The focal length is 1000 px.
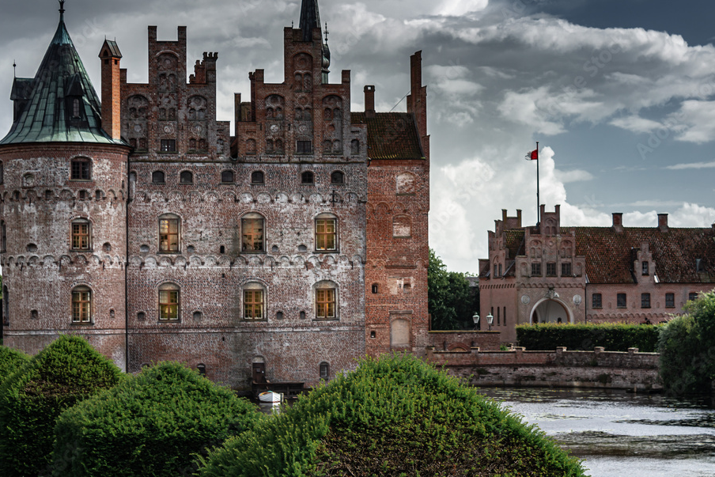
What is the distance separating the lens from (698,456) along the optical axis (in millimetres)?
30347

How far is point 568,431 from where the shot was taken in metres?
35.9

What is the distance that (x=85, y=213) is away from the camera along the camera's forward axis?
148ft

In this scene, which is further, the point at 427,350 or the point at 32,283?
the point at 427,350

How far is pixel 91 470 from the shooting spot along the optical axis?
51.7 feet

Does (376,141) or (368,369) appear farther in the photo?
(376,141)

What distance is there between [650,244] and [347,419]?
231 feet

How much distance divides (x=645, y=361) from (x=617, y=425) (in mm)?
18198

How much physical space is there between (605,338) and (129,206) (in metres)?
31.3

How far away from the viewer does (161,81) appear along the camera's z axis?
155ft

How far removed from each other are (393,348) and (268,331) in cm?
795

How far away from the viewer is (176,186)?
47426 mm

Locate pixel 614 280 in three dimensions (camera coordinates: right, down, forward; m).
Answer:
(19.22, 3.14, 74.63)

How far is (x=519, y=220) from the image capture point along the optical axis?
79.2 meters

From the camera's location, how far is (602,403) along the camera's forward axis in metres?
46.9

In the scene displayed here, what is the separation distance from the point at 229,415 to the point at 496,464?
5715 mm

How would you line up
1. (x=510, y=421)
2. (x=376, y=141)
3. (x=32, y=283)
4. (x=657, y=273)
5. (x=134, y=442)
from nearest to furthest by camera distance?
(x=510, y=421) < (x=134, y=442) < (x=32, y=283) < (x=376, y=141) < (x=657, y=273)

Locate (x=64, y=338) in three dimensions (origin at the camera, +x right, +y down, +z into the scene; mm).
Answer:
(-6369, 2183, 21772)

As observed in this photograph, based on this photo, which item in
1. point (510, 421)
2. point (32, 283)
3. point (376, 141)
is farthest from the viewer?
point (376, 141)

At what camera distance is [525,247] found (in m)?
73.2

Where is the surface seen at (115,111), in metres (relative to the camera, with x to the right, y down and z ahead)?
(-11.21, -5.91, 46.39)

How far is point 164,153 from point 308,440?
3756 centimetres
